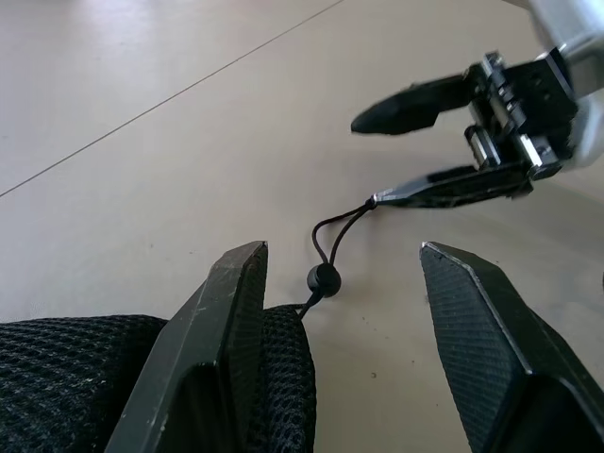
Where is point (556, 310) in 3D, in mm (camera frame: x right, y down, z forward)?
(131, 44, 193)

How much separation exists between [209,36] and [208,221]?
0.662 feet

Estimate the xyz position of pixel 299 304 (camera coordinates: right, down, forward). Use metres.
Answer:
(-0.002, 0.034, 0.167)

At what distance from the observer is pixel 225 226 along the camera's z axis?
18.6 cm

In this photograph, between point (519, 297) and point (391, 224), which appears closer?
point (519, 297)

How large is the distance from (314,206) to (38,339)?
0.144 m

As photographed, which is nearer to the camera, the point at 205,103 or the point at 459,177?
the point at 459,177

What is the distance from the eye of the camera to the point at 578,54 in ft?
0.515

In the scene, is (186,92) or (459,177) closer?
(459,177)

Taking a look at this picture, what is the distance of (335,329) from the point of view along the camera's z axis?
16.1cm

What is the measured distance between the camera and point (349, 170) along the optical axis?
9.07 inches

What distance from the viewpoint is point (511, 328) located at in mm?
63

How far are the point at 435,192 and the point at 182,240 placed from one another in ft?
0.403

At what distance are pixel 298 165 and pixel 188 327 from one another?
0.171 metres

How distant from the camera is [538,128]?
16.9cm

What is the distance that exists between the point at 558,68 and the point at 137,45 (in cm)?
27.3

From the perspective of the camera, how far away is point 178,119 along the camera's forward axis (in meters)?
0.233

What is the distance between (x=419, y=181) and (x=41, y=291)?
0.567 feet

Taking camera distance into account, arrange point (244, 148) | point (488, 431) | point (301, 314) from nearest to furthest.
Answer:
point (488, 431) → point (301, 314) → point (244, 148)

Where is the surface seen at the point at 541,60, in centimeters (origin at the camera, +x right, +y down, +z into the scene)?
(11.1, -7.8, 17.4)

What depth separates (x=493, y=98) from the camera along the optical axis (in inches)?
7.24

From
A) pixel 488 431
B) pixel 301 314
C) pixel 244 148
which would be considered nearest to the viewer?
pixel 488 431

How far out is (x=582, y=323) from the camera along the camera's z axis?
19.1 centimetres
